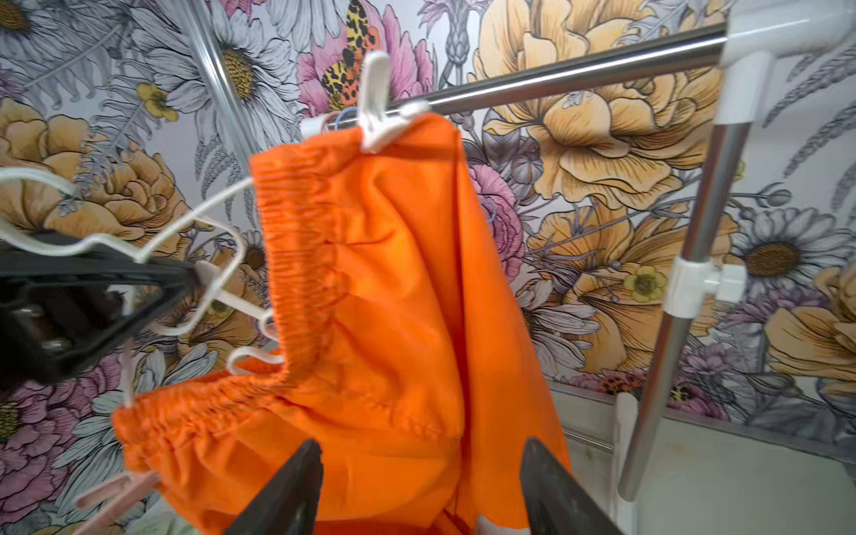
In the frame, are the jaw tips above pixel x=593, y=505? yes
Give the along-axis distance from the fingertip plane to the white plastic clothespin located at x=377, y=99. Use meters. around 0.129 m
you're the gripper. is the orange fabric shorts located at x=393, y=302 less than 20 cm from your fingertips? yes
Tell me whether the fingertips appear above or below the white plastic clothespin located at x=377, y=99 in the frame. below
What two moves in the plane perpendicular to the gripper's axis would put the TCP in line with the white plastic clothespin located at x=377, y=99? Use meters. left by 0.025 m; up by 0.097 m
